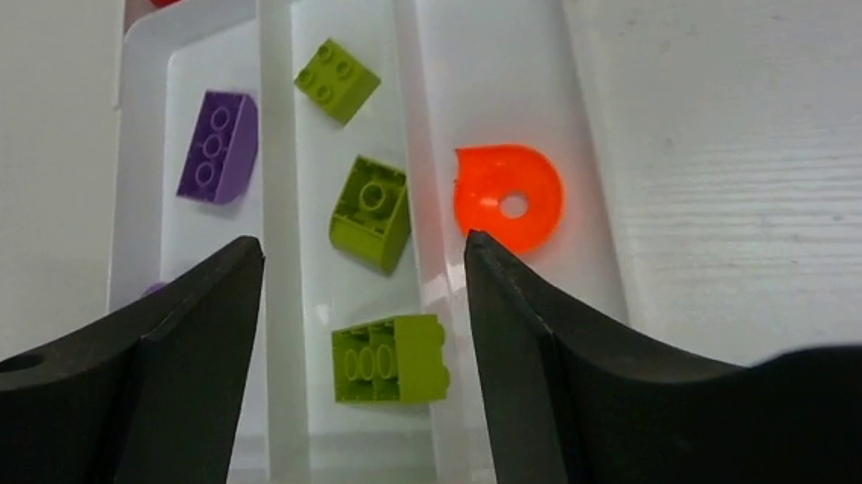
- In a top-to-bottom list of what's in the photo, would the lime green brick located at (336, 81) be placed after the purple brick located at (220, 158)?
- no
- Going by the picture, should the purple brick located at (220, 158) be shifted right or left to make it more off-centre?
- left
- From the camera's view, to sweep the purple brick located at (220, 158) away from the gripper, do you sweep to the right?
- no
